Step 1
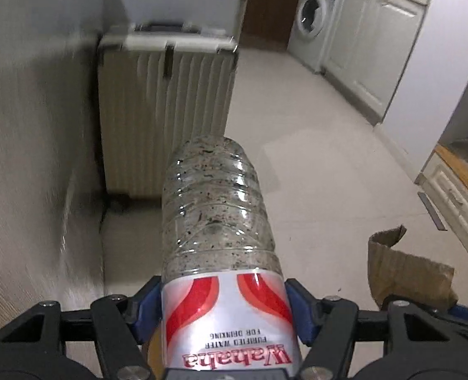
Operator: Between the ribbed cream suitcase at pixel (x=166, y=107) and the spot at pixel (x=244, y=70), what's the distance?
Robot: 157.7 cm
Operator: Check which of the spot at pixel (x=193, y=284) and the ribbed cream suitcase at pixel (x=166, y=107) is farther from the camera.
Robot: The ribbed cream suitcase at pixel (x=166, y=107)
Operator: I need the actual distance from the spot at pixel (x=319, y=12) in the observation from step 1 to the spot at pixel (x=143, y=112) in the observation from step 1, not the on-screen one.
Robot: 209.9 cm
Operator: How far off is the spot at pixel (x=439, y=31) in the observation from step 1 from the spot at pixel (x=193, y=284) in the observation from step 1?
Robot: 171.4 cm
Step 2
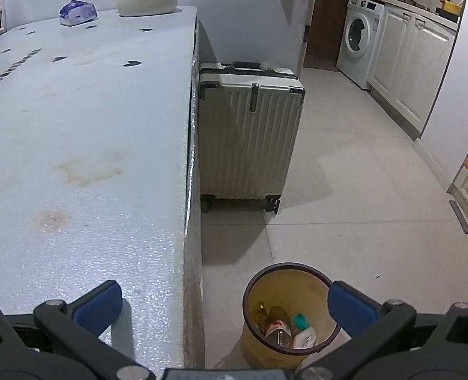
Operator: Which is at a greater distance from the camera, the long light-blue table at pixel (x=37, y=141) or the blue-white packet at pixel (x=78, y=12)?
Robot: The blue-white packet
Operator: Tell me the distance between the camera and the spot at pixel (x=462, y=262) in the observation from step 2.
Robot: 113.8 cm
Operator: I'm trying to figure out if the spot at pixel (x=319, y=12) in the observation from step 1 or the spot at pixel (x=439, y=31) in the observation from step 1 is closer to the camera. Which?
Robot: The spot at pixel (x=439, y=31) in the observation from step 1
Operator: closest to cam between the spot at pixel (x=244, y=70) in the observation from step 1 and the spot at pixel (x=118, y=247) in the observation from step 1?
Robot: The spot at pixel (x=118, y=247) in the observation from step 1
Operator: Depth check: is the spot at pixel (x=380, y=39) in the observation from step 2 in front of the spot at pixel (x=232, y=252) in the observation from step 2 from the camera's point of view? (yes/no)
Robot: No
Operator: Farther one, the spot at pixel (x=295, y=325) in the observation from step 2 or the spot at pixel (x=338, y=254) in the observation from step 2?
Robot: The spot at pixel (x=338, y=254) in the observation from step 2
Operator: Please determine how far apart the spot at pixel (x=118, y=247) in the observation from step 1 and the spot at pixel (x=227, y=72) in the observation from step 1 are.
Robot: 57.3 cm
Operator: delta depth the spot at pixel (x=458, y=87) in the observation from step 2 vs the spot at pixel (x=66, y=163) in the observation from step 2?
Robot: 115.3 cm
